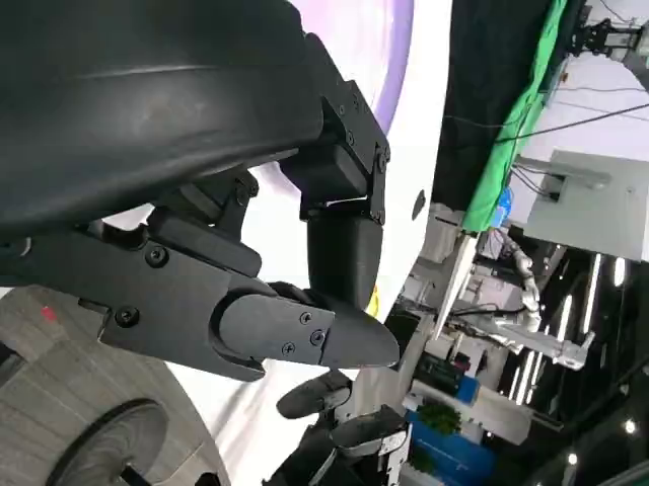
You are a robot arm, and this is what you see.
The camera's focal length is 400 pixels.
Input: For this image, determine the depth of the spot at 263,172. Tell me briefly.
Output: Roughly 26.0 cm from the viewpoint.
